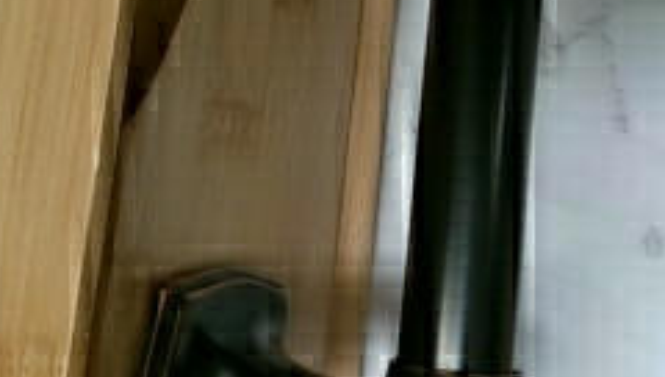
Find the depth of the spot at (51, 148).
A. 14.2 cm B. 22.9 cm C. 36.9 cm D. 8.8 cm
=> A
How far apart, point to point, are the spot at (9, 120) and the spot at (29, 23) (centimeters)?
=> 1.6 cm
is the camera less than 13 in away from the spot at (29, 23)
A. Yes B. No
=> A
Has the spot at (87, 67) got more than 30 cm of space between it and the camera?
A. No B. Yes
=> A
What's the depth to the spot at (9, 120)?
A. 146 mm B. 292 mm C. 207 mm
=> A
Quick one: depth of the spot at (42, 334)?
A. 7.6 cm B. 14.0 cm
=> B
